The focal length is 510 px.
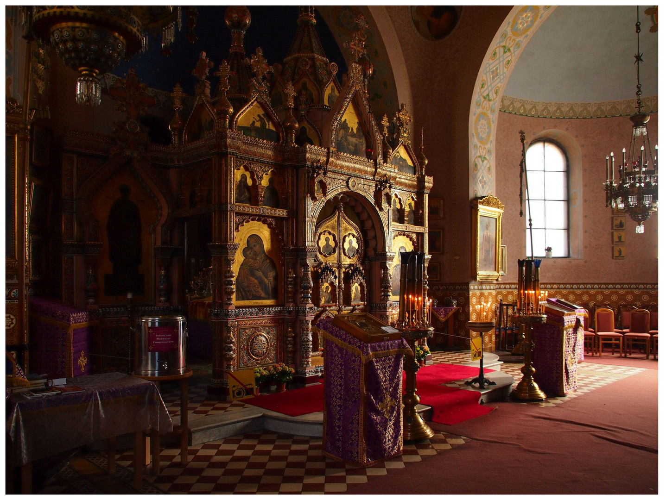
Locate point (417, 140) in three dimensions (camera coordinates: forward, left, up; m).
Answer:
(11.75, -1.94, 2.52)

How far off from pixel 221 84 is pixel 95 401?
4837mm

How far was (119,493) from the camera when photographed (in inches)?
158

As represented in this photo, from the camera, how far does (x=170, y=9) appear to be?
4000mm

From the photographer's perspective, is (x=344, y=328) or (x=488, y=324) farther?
(x=488, y=324)

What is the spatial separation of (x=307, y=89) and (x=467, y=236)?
16.2ft

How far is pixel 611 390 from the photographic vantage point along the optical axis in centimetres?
787

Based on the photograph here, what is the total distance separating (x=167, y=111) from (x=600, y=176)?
11.2 m

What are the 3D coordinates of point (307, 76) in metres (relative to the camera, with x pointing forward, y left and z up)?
(8.84, 0.44, 2.99)

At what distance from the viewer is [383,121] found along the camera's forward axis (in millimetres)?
9492

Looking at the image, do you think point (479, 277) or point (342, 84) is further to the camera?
point (479, 277)

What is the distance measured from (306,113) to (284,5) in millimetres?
3649

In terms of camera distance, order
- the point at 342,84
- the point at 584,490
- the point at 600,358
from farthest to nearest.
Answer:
the point at 600,358, the point at 342,84, the point at 584,490

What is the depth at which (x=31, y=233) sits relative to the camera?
6.47m

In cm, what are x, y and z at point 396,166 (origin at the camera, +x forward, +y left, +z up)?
(961, -120, 156)

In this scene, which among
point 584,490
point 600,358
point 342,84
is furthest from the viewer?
point 600,358

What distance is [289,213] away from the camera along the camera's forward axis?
25.7ft

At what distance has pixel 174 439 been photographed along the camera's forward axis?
16.9 feet

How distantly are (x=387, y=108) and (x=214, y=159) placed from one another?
5720 millimetres

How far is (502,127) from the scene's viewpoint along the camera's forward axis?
13.5 metres

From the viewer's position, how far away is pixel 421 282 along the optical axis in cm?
547

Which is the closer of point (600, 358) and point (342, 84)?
point (342, 84)

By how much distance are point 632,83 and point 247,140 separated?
37.2 feet
